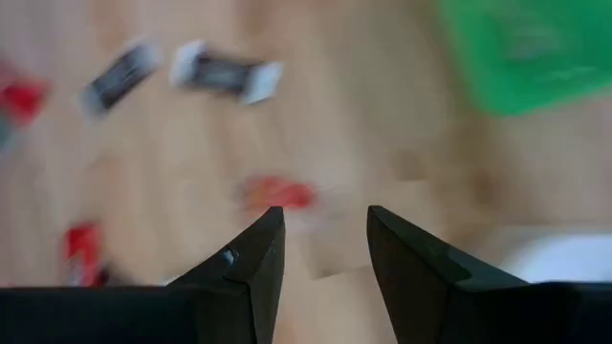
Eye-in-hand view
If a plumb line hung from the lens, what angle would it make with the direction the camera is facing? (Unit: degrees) 14 degrees
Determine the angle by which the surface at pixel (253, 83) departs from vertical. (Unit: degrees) 86 degrees
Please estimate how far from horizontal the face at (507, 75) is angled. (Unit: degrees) 4 degrees
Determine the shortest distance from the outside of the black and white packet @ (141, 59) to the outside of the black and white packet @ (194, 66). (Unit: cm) 1.3 centimetres
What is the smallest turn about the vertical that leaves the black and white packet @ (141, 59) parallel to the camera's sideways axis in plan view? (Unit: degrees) 35 degrees
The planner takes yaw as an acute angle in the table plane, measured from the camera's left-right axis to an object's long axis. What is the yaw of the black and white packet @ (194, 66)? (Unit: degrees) 17 degrees
